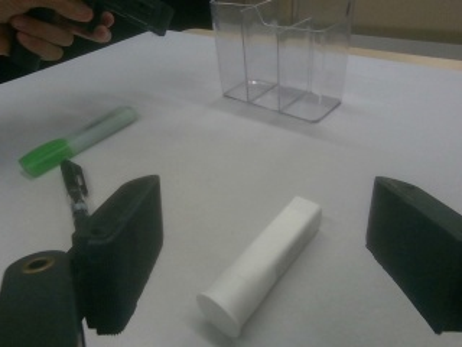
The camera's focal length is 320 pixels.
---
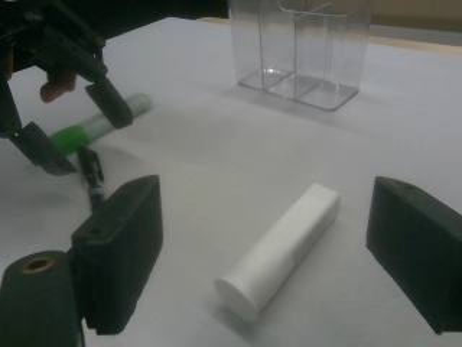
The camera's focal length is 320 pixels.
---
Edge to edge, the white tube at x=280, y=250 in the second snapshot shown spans 23 mm.
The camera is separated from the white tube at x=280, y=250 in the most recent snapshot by 160 mm.
